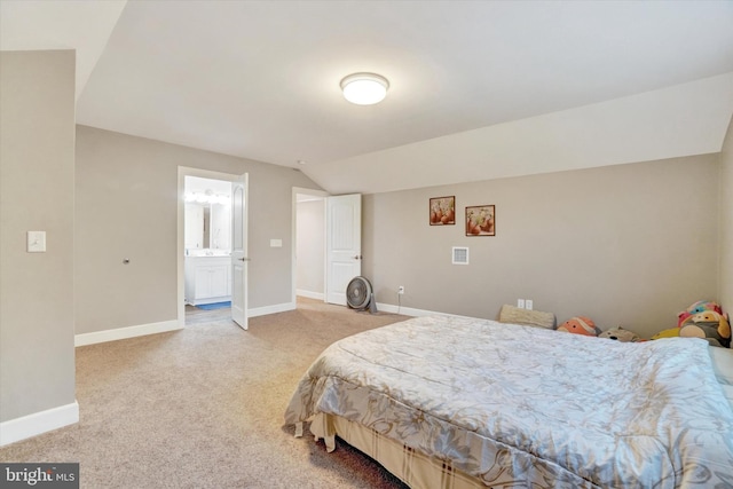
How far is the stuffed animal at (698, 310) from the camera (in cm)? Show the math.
Opposite edges: (678, 318), (720, 305)
Real size ≈ 38.5 cm
Size in the image = √((720 − 678)² + (318 − 305)²) = 44 px
Focal length ≈ 320 px
Distance = focal length × real size / size in the image = 320 × 38.5 / 44 = 280.0 cm
